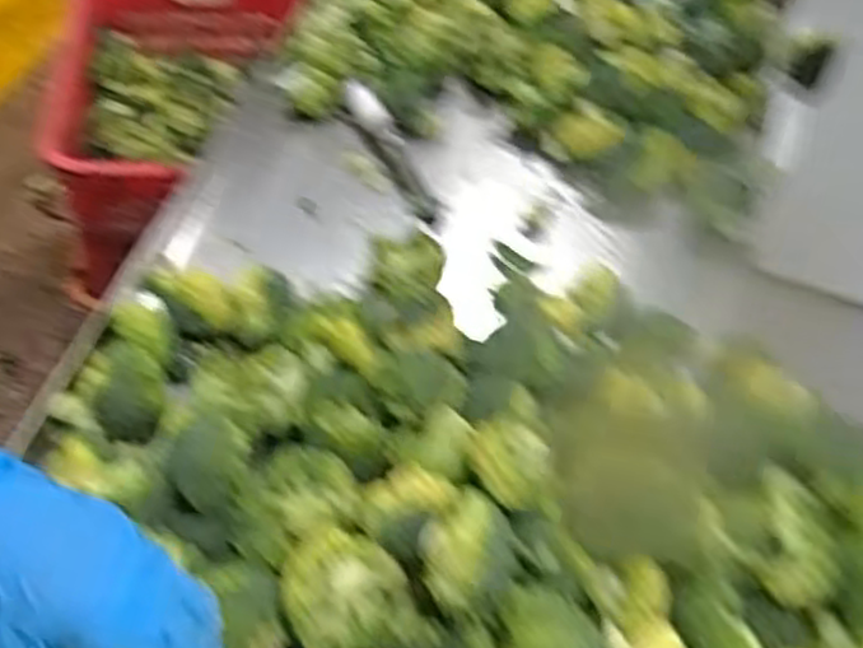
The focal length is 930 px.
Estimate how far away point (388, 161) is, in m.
0.862
